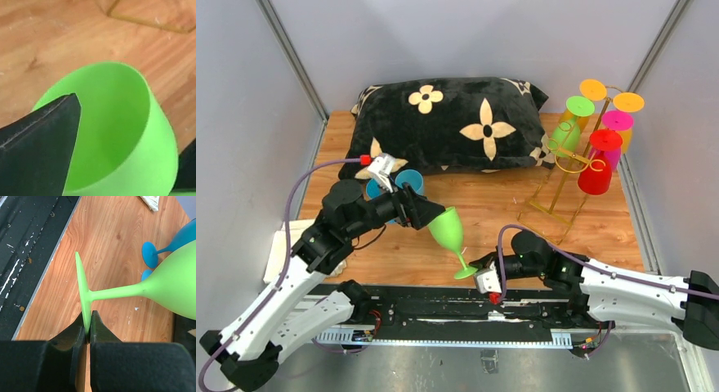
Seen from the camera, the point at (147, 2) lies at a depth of 56.8 centimetres.
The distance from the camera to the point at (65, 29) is 49.0 centimetres.
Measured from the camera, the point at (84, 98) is 25.0 centimetres away.
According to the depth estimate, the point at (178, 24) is 58.5 centimetres from the camera.
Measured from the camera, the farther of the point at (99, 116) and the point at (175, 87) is the point at (175, 87).
